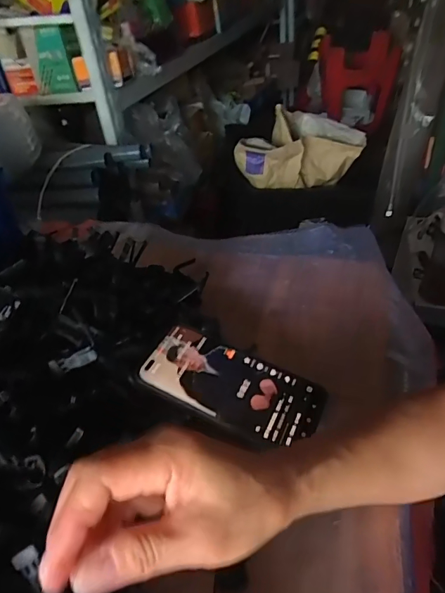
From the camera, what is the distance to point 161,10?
1068 mm

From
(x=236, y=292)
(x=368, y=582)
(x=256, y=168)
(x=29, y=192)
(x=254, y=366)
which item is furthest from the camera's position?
(x=256, y=168)

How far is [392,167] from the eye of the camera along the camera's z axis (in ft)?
3.796

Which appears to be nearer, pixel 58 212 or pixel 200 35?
pixel 58 212

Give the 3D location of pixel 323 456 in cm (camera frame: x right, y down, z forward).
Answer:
(5.9, 9.4, 25.0)

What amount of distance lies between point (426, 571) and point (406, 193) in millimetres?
1092

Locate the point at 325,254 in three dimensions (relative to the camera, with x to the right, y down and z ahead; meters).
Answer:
(0.139, -0.056, 0.574)

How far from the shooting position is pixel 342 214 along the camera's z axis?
1429 mm

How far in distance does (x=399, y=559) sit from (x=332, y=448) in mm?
110

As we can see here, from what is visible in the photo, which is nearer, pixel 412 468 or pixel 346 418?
pixel 412 468

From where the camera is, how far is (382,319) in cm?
49.2

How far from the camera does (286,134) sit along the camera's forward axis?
1.206 m

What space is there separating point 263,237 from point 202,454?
48.6 centimetres

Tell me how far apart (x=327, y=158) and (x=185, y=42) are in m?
0.702

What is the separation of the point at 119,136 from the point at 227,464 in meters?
0.997

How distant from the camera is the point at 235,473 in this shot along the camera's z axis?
0.207m

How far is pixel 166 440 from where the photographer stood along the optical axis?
20.4 centimetres

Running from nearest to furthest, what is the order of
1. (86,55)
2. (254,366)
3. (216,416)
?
(216,416) < (254,366) < (86,55)

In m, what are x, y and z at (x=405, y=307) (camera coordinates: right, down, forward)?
(0.227, 0.014, 0.529)

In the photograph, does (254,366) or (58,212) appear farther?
(58,212)

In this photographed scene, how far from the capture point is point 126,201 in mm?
1065

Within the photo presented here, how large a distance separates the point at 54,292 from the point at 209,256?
0.832 ft

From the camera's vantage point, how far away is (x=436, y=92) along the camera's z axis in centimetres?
95.3
